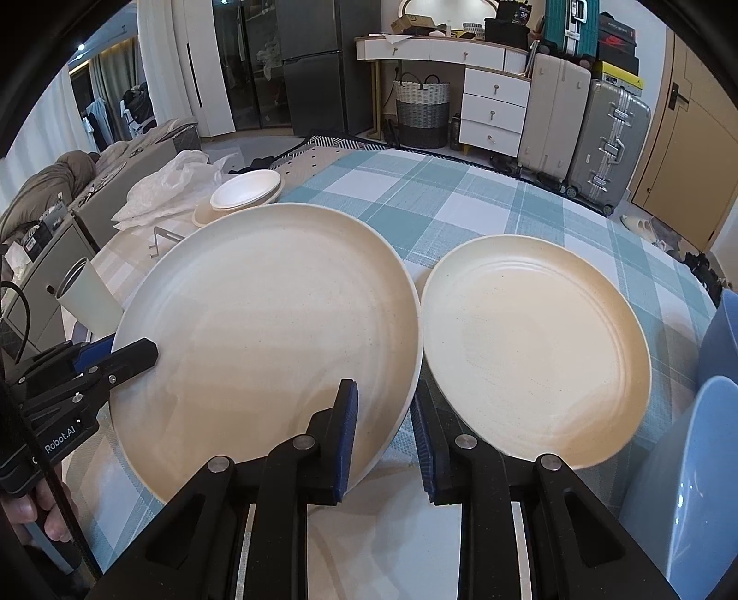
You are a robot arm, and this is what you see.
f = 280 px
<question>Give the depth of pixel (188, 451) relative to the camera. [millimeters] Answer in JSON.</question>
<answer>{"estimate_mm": 126}</answer>
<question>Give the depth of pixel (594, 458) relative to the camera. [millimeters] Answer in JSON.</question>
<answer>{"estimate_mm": 130}</answer>
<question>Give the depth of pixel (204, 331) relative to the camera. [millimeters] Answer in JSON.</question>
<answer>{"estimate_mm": 175}</answer>
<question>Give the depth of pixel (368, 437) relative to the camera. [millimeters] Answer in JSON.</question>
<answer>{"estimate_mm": 125}</answer>
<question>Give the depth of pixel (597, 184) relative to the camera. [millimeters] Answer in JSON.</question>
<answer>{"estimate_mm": 1163}</answer>
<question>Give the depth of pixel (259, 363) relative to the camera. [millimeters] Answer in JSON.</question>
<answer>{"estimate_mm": 164}</answer>
